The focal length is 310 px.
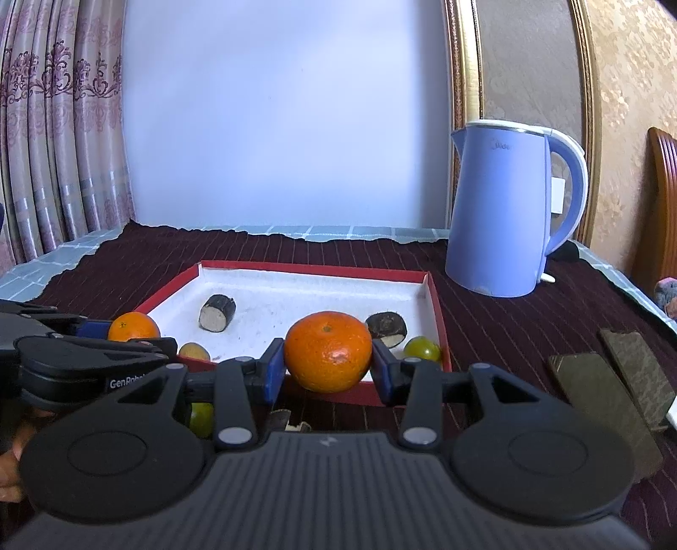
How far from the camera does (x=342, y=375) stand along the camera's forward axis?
11.8 centimetres

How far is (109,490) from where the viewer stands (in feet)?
0.111

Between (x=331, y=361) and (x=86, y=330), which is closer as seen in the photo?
(x=331, y=361)

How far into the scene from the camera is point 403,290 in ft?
1.252

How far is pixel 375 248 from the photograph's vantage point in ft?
1.800

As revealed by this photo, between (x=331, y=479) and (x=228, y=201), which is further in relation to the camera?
(x=228, y=201)

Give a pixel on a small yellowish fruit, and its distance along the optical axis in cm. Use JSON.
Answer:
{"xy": [194, 351], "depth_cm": 26.1}

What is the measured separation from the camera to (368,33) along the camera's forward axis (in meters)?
0.689

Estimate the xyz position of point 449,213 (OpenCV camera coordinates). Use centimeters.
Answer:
(29.8, -13.4, 72.1)

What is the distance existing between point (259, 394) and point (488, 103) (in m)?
0.777

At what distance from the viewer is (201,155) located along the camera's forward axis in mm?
975

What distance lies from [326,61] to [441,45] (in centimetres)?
32.2

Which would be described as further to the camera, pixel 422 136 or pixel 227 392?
pixel 422 136

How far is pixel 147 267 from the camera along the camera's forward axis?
1.668 feet

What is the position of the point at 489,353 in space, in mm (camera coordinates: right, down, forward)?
(161, 84, 277)

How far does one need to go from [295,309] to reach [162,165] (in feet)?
3.237

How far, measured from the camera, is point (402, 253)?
522 mm

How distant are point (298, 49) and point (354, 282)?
758 mm
